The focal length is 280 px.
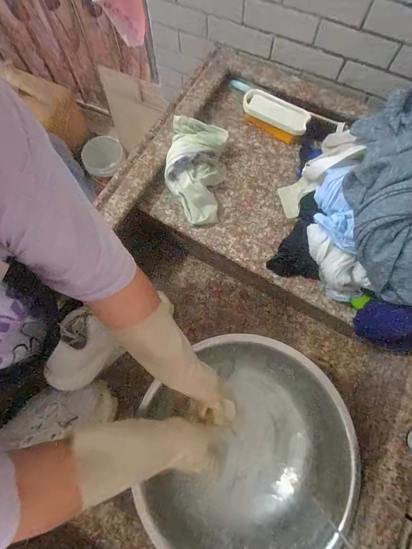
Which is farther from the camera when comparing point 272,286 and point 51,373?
point 272,286

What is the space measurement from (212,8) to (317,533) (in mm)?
973

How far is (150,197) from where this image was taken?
55.1 cm

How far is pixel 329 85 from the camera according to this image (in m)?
0.604

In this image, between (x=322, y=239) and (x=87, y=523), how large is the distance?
2.187ft

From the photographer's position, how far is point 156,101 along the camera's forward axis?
1.133 meters

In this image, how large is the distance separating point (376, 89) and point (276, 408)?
680 mm

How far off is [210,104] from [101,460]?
663 millimetres

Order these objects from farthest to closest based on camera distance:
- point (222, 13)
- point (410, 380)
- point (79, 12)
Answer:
1. point (79, 12)
2. point (222, 13)
3. point (410, 380)

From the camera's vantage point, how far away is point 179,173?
524mm

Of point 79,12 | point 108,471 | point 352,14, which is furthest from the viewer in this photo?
point 79,12

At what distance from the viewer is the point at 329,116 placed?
61.1 centimetres

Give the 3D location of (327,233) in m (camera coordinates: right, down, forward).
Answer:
(0.198, -0.066, 0.465)

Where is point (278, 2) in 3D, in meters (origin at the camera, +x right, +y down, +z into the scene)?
(0.138, -0.518, 0.542)

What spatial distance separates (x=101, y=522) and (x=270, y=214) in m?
0.669

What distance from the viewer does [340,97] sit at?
60.2cm

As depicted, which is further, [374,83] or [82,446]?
[374,83]

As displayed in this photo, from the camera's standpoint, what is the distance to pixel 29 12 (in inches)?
42.58

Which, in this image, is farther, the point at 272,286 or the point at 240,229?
the point at 272,286

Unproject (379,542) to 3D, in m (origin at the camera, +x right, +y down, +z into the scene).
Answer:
(0.222, 0.343, 0.365)

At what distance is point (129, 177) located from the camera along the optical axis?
1.765ft

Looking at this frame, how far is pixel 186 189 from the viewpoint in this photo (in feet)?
1.699

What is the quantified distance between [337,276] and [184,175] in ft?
1.057
